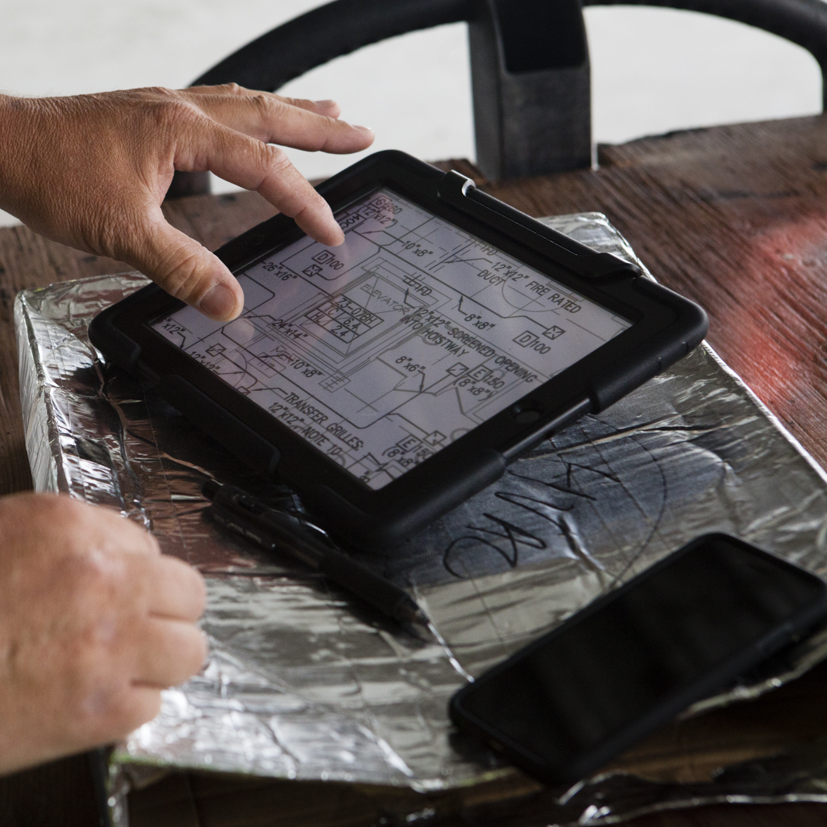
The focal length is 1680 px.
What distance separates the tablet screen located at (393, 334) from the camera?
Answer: Roughly 75 cm from the viewpoint.
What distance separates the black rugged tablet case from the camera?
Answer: Roughly 68 cm from the viewpoint.
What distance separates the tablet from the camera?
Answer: Roughly 74 cm from the viewpoint.
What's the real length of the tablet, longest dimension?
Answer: Best guess, 26 cm.
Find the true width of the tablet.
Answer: Just about 16 cm.
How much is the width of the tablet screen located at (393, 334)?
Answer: Looks like 13 cm.
